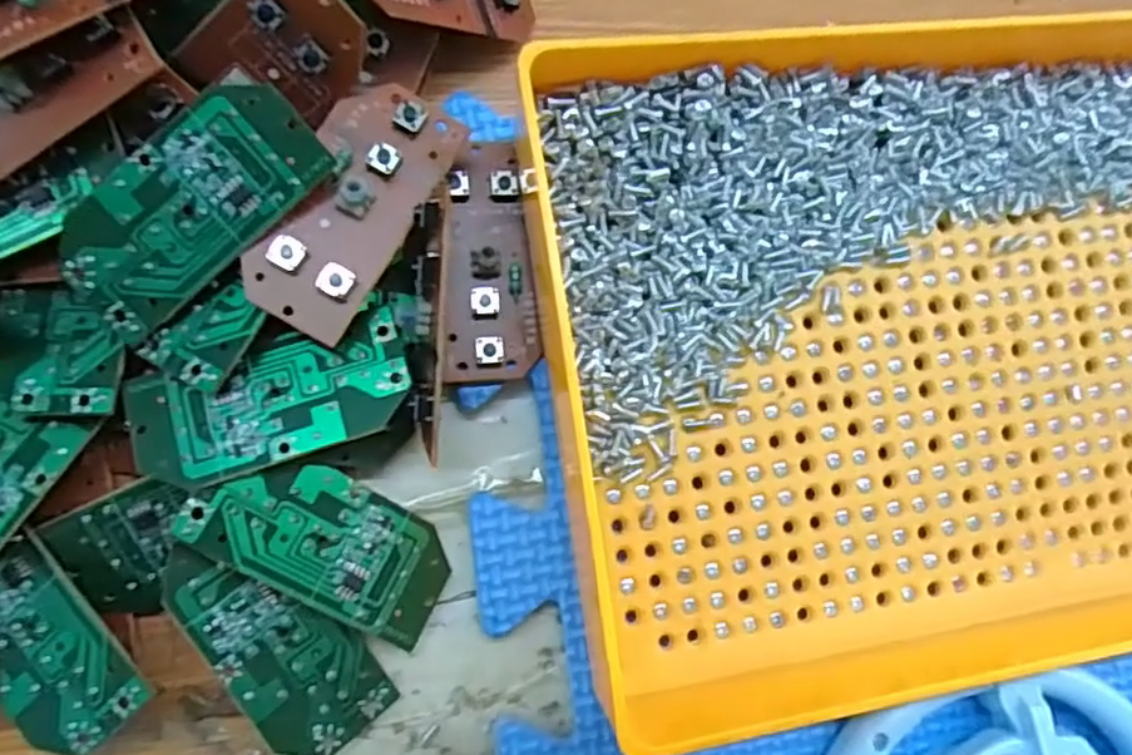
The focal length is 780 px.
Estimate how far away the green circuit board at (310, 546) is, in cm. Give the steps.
Edge pixels: (189, 499), (431, 614)
Physical size ≈ 6.2 cm
Size in the image = √((431 − 189)² + (614 − 499)²) = 268 px
Distance from the camera = focal length × physical size ÷ size in the image = 780 × 6.2 ÷ 268 = 18.0 cm
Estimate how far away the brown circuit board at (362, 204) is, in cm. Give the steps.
Edge pixels: (419, 97), (276, 317)
Physical size ≈ 5.9 cm
Size in the image = √((419 − 276)² + (317 − 97)²) = 262 px
Distance from the camera = focal length × physical size ÷ size in the image = 780 × 5.9 ÷ 262 = 17.6 cm
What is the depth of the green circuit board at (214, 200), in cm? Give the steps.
Edge pixels: (81, 297), (294, 110)
Physical size ≈ 6.1 cm
Size in the image = √((294 − 81)² + (297 − 110)²) = 283 px
Distance from the camera = focal length × physical size ÷ size in the image = 780 × 6.1 ÷ 283 = 16.8 cm
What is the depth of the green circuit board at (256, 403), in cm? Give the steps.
Edge pixels: (132, 444), (408, 360)
Physical size ≈ 6.4 cm
Size in the image = √((408 − 132)² + (444 − 360)²) = 288 px
Distance from the camera = focal length × physical size ÷ size in the image = 780 × 6.4 ÷ 288 = 17.3 cm
